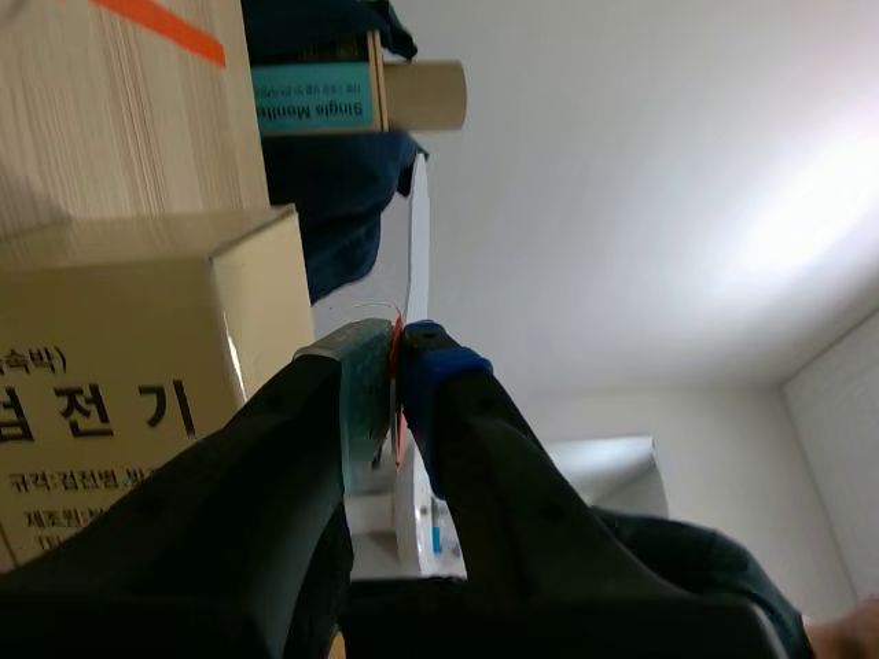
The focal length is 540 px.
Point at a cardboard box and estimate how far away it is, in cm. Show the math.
Location: (334, 88)
Edge pixels: (357, 38), (360, 131)
Size in pixels = √((360 − 357)² + (131 − 38)²) = 93 px
Physical size ≈ 9.5 cm
Depth = focal length × physical size / size in pixels = 540 × 9.5 / 93 = 55.2 cm
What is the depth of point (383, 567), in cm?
223.3
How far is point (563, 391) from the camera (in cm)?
239.7
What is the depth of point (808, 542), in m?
2.09
